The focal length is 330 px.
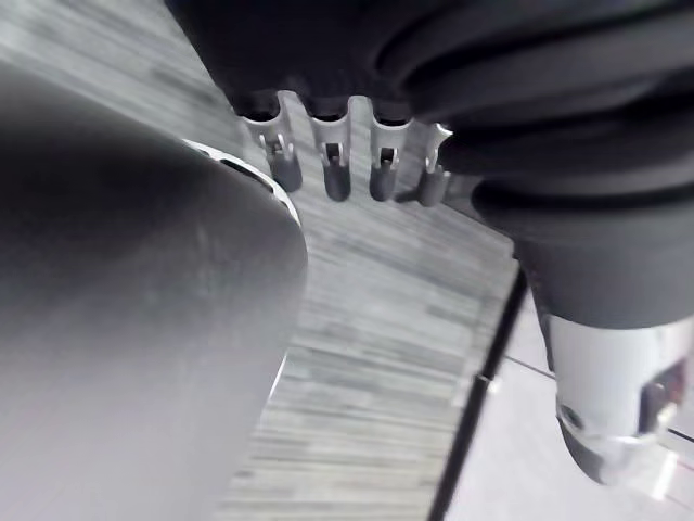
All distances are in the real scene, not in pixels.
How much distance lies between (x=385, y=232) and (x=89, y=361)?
584mm

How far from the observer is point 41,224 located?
79mm

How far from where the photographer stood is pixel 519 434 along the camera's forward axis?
77.2cm

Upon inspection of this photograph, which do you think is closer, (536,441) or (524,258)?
(524,258)

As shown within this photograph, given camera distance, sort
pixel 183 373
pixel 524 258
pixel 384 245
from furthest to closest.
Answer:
pixel 384 245 > pixel 183 373 > pixel 524 258

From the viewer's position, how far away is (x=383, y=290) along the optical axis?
25.97 inches

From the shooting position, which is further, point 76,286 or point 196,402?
point 196,402

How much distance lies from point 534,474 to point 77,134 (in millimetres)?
926

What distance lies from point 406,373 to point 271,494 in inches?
13.48

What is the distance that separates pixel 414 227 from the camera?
0.674 metres

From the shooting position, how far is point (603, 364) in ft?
0.216

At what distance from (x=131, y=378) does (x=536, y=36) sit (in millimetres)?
116

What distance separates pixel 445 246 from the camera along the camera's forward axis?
71.2 centimetres

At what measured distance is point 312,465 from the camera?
0.642 meters

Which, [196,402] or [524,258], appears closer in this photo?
[524,258]

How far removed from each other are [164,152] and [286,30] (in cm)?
6.9

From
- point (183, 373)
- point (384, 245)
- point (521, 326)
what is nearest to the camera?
point (183, 373)

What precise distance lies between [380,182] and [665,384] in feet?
0.448

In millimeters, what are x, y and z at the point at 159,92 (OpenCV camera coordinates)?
(-284, -257, 475)

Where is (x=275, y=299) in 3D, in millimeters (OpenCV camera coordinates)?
(-34, 12, 139)

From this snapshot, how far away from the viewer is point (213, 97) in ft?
1.649

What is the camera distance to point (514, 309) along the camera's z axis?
824 millimetres

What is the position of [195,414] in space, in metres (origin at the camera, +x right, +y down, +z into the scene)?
(-0.054, 0.048, 0.110)
